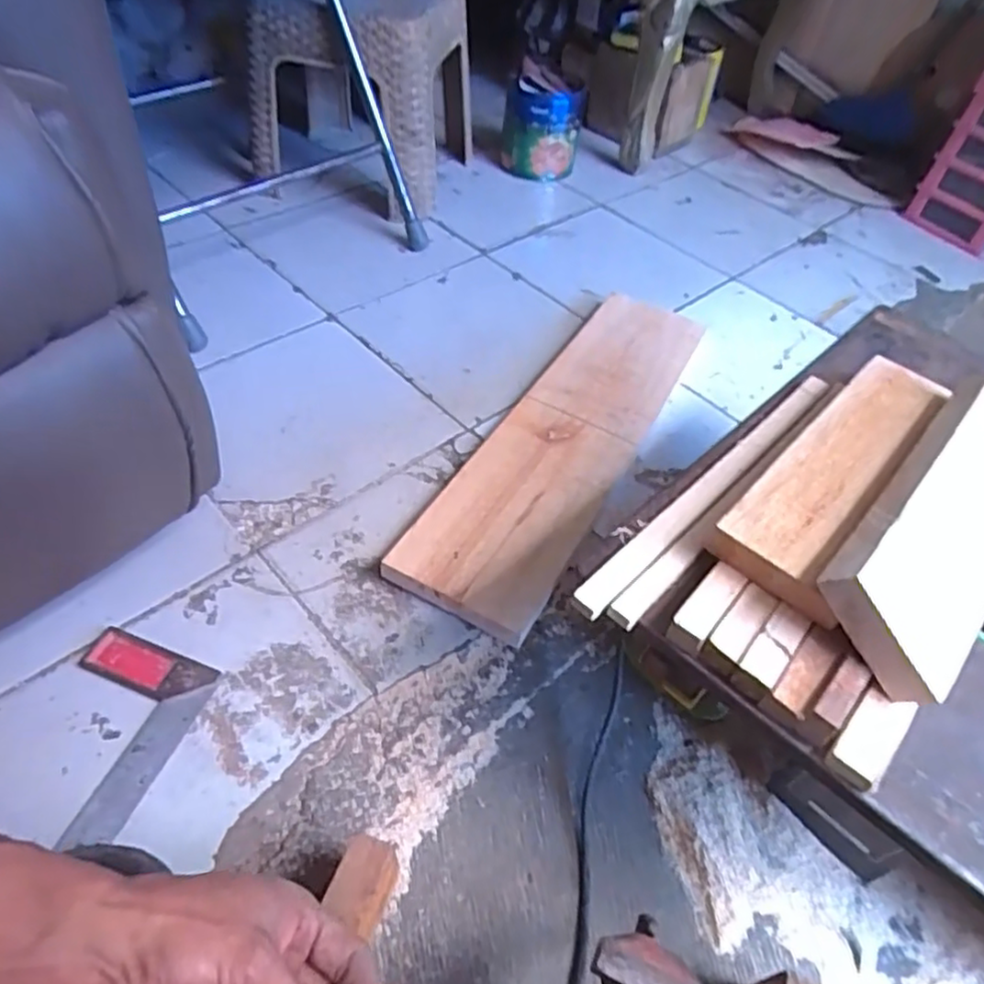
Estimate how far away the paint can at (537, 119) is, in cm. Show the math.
Opposite edges: (535, 63), (514, 175)
Real span ≈ 21.7 cm
Span in pixels = √((535 − 514)² + (175 − 63)²) = 114 px
Focal length ≈ 680 px
Distance from the camera = focal length × real span ÷ span in pixels = 680 × 21.7 ÷ 114 = 129.4 cm
